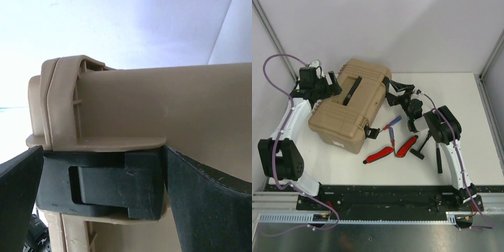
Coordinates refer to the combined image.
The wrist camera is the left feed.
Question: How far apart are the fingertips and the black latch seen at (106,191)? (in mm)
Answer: 29 millimetres

